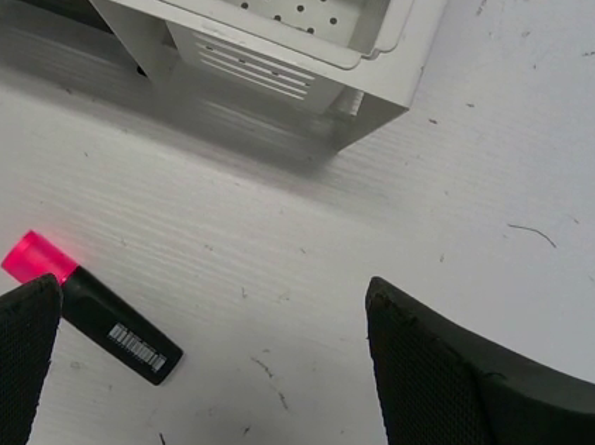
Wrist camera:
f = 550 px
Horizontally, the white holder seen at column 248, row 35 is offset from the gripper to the right.
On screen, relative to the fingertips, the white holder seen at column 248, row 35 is higher.
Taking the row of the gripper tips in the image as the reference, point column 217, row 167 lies above it.
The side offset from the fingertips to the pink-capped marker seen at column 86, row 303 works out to 7.0 cm to the left.
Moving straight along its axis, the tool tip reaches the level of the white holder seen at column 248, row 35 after 6.8 cm.
